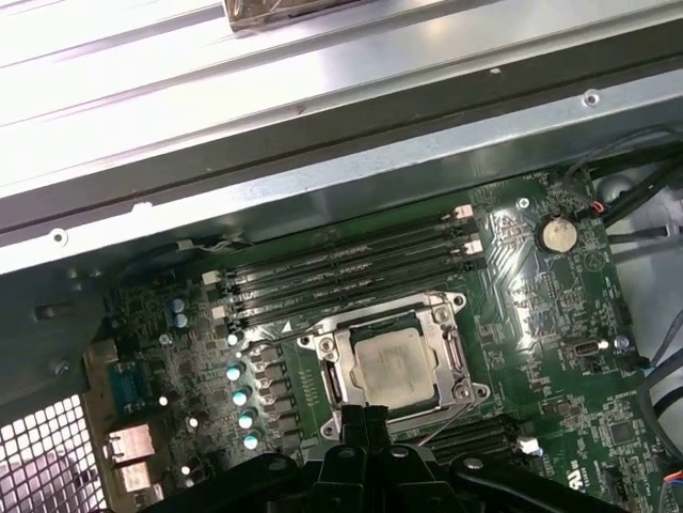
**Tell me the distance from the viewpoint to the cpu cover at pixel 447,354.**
Looks like 9.6 inches.

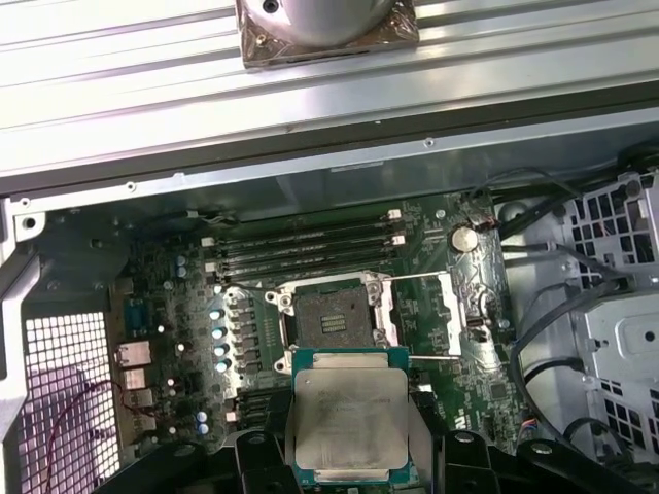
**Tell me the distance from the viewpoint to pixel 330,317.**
Looks like 12.8 inches.

